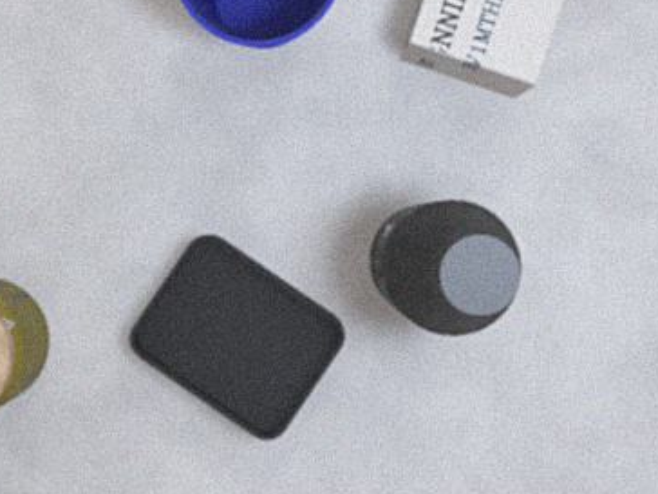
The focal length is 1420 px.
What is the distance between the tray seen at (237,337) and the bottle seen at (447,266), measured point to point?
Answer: Roughly 24.8 cm
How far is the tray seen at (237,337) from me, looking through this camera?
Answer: Roughly 76.1 cm
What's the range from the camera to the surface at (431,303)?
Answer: Roughly 59.6 cm
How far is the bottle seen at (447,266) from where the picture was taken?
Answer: Roughly 53.4 cm
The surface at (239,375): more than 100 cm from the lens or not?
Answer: No
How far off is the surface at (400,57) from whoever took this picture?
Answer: Roughly 75.1 cm
